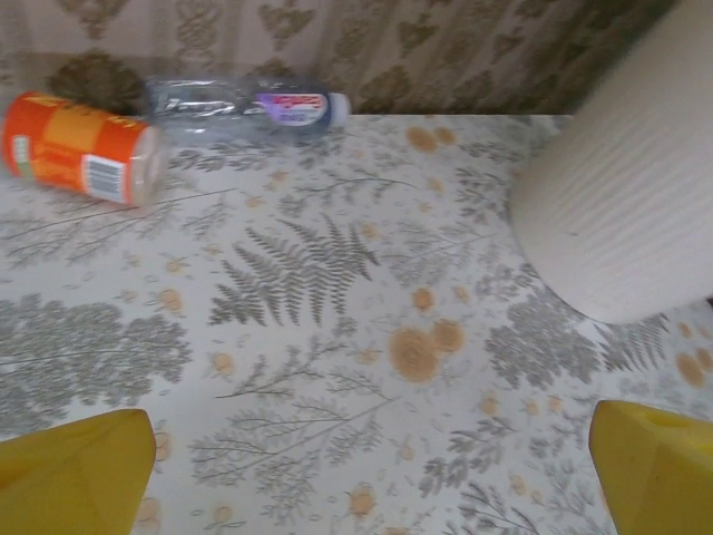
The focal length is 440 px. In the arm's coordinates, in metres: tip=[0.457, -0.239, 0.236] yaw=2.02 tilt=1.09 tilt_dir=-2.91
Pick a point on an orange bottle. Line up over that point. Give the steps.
Orange bottle: pixel (78, 151)
Going straight down, the gripper lands at: (230, 510)
Error right in the image ≈ -0.134 m
Error up in the image ≈ 0.191 m
Image right, in the arm's axes = (cos(yaw), sin(yaw)) = (cos(2.02), sin(2.02)) = (-0.434, 0.901)
Image up, in the arm's axes = (-sin(yaw), cos(yaw)) = (-0.901, -0.434)
Move = error right × image right + error up × image up = -0.134 × (-0.434, 0.901) + 0.191 × (-0.901, -0.434) = (-0.114, -0.204) m
Goal = tip + move = (0.457, -0.239) + (-0.114, -0.204) = (0.343, -0.443) m
Distance to move = √((-0.114)² + (-0.204)²) = 0.234 m
Lined up already (within 0.02 m)? 0.234 ≥ 0.02, so no
